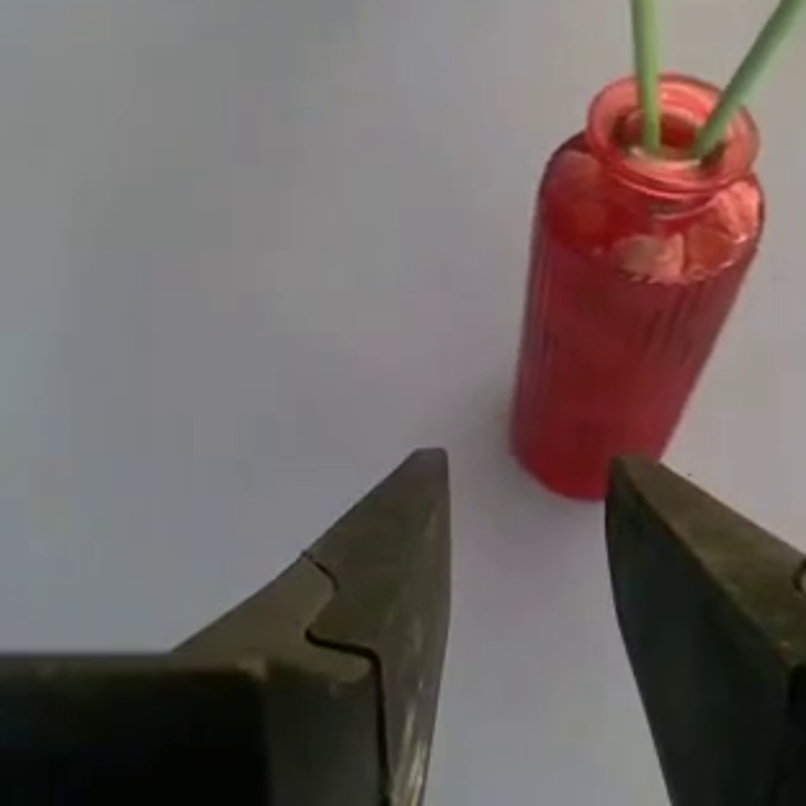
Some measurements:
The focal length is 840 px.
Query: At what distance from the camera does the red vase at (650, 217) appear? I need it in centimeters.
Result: Maybe 17.2 centimeters.
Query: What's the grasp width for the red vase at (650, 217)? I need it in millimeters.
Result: About 45 millimeters across.
